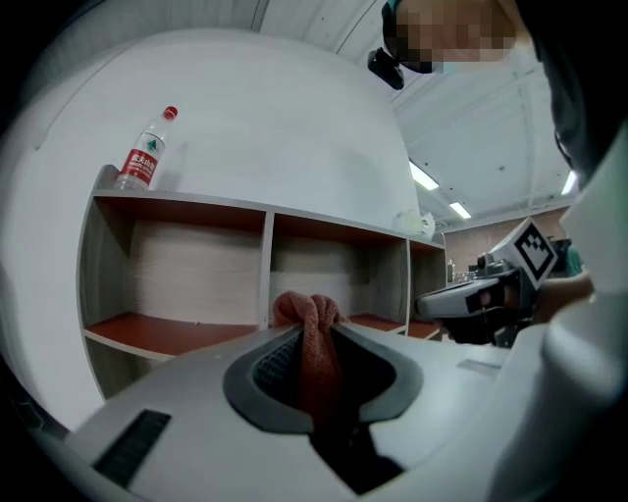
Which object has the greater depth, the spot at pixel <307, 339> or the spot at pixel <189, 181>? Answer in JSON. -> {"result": "spot at pixel <189, 181>"}
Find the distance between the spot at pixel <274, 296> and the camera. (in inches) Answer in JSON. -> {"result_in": 12.4}
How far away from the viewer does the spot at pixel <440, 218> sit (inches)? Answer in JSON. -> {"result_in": 134.5}
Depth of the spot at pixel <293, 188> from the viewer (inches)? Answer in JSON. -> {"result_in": 14.2}
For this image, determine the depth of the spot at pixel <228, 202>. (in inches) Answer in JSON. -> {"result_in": 6.9}
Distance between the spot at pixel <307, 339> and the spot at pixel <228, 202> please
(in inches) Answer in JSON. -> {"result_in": 7.4}
